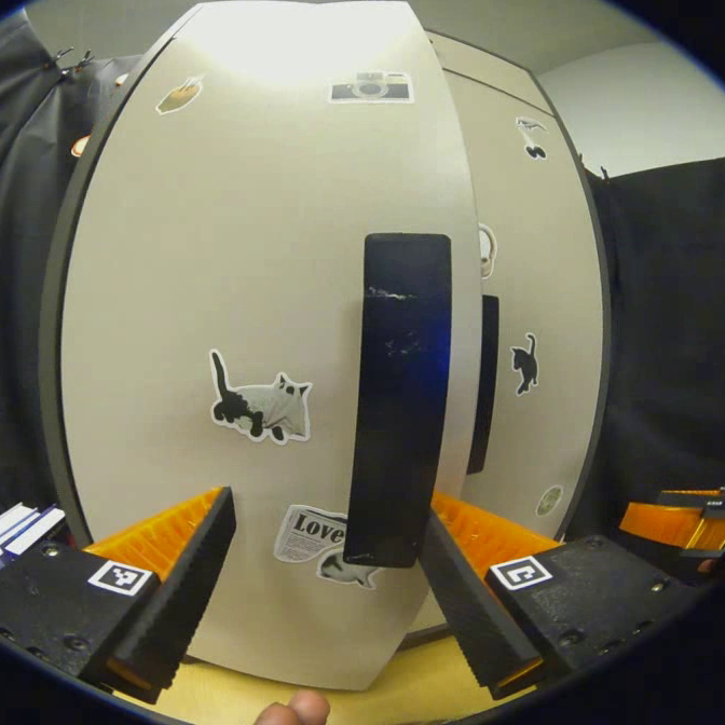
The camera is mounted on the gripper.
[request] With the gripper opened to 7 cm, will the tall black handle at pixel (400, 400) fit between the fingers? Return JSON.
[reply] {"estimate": true}
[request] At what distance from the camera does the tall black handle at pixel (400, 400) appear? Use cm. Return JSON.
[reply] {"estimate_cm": 11.2}
